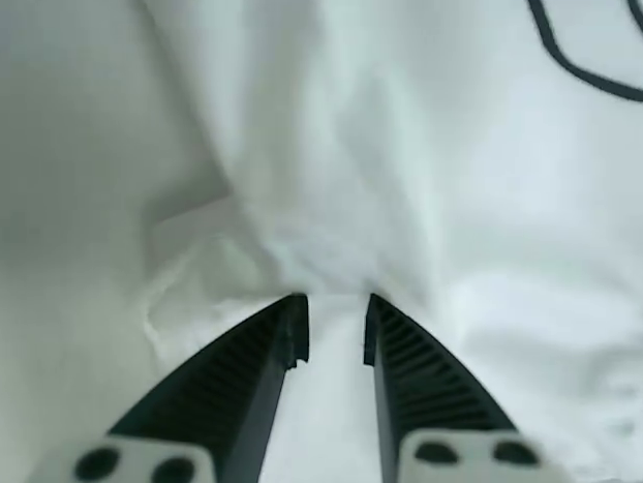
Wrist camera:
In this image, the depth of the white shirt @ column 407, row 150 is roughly 0.130 metres.
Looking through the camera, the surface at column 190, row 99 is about 0.125 metres away.
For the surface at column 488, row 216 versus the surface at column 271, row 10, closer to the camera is the surface at column 271, row 10.
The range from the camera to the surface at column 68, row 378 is 0.157 metres.
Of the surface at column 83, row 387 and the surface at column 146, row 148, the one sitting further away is the surface at column 83, row 387.
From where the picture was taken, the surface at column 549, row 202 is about 0.135 metres away.
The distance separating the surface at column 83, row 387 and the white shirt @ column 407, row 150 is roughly 0.130 metres.
